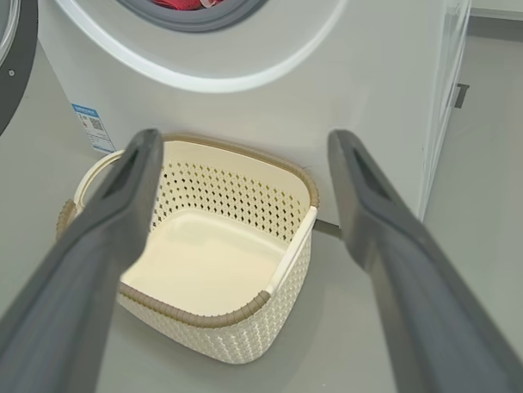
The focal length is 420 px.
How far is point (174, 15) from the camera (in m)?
0.510
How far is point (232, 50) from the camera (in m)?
0.499
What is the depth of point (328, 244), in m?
0.588
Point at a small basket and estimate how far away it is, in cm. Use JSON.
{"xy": [212, 283], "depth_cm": 56.6}
